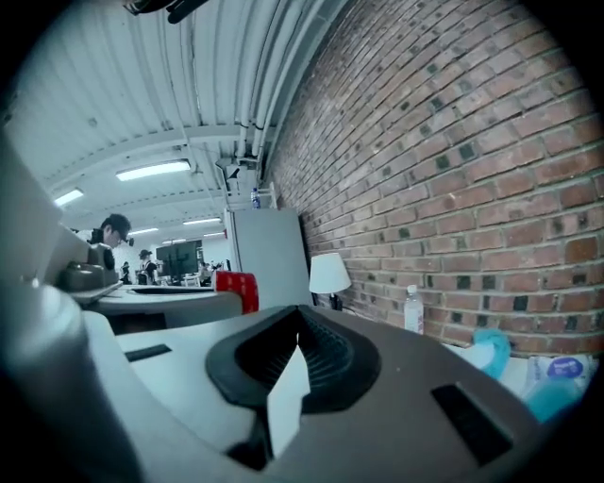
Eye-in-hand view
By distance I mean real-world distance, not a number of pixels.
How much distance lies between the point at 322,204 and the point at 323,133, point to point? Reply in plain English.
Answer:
roughly 447 mm
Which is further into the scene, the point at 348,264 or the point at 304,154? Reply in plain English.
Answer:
The point at 304,154, it's more distant.
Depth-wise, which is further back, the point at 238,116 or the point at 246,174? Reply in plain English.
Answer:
Farther: the point at 246,174
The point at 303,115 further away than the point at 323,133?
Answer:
Yes
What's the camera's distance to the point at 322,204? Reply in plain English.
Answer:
Around 907 mm.
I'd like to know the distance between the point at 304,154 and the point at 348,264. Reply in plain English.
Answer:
Somewhere around 870 mm.
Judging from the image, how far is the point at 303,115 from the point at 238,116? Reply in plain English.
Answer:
About 1132 mm.
